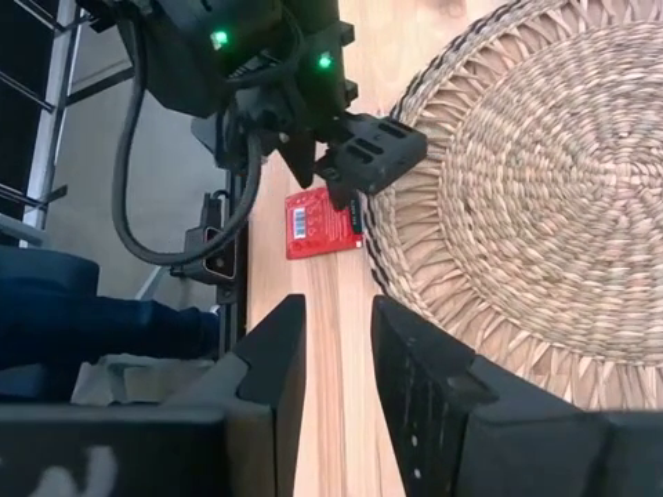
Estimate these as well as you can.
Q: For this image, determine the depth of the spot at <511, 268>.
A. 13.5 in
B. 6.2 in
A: A
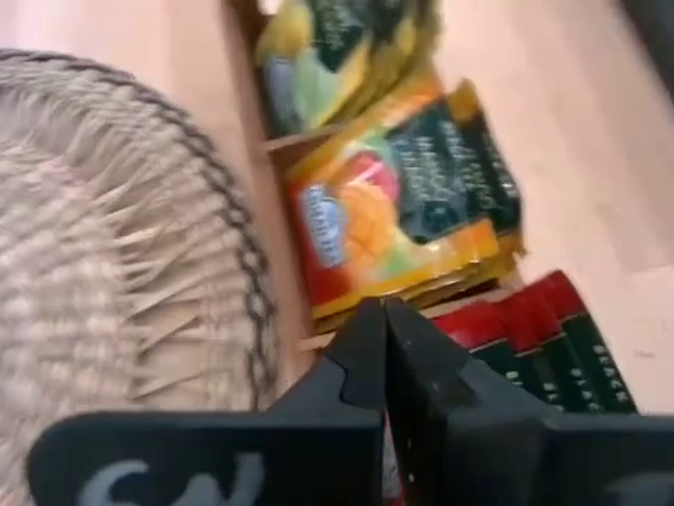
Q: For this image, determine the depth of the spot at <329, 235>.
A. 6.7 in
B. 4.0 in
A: A
